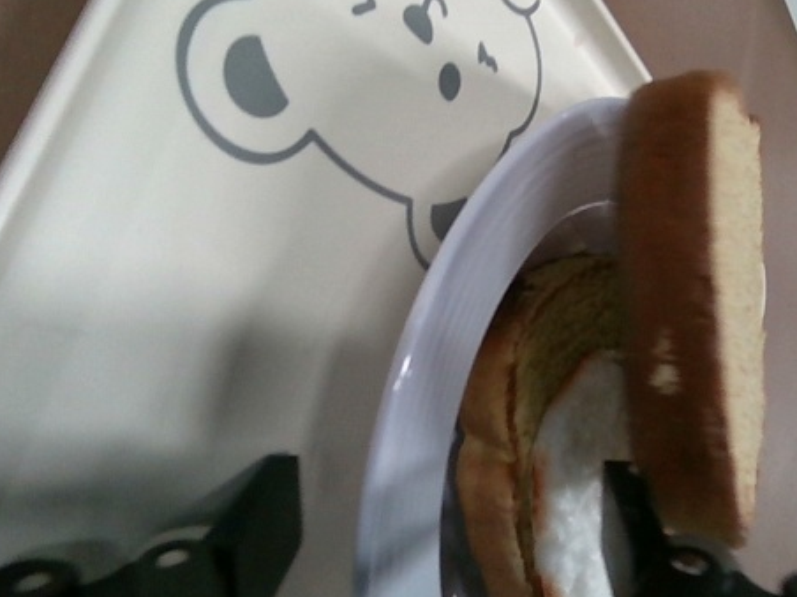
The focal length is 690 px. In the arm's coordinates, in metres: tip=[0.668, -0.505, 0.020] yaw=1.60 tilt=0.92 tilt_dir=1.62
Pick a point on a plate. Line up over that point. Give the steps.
Plate: at (536, 201)
Spot straight below the gripper: (383, 487)
Gap right in the image ≈ 0.025 m
Gap up in the image ≈ 0.074 m
Image right, in the arm's axes = (cos(yaw), sin(yaw)) = (cos(1.60), sin(1.60)) = (-0.029, 1.000)
Image up, in the arm's axes = (-sin(yaw), cos(yaw)) = (-1.000, -0.029)
Move = gap right × image right + gap up × image up = 0.025 × (-0.029, 1.000) + 0.074 × (-1.000, -0.029) = (-0.075, 0.023) m
New position = tip + move = (0.668, -0.505) + (-0.075, 0.023) = (0.593, -0.482) m
Distance to move = √((-0.075)² + 0.023²) = 0.078 m
Lined up to begin with (within 0.02 m)? 0.078 ≥ 0.02, so no
